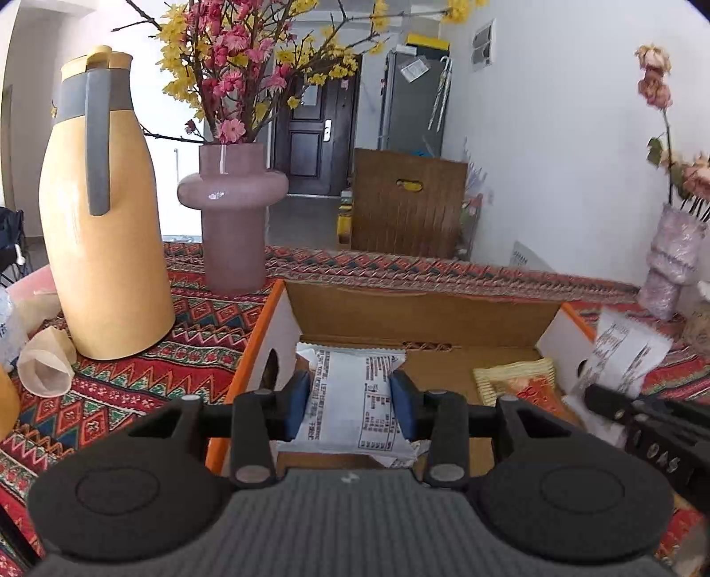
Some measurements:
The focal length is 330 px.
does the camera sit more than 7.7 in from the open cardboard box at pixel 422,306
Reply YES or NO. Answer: YES
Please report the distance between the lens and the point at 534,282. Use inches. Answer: 22.4 in
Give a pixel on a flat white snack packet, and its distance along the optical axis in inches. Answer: 346,422, 4.9 in
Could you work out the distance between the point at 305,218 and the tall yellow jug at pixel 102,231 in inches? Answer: 134.2 in
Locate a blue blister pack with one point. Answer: This image doesn't seem to have a blue blister pack in it.
